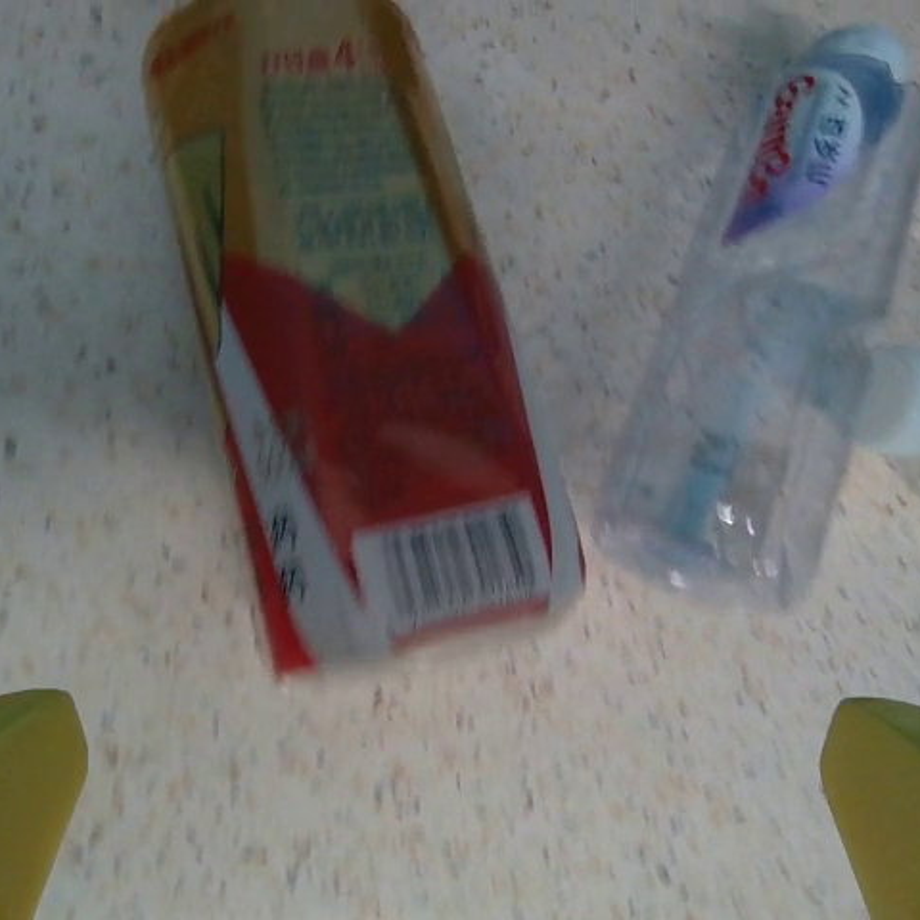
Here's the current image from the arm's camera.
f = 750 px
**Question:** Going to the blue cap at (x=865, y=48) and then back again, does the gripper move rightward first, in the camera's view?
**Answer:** Yes.

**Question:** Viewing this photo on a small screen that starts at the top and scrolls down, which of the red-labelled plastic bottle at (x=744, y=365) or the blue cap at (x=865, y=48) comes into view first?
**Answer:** The blue cap.

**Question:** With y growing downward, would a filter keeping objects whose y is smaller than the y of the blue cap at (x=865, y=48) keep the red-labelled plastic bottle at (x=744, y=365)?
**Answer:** No.

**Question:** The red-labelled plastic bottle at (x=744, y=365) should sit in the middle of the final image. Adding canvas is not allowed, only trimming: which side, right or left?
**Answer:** Left.

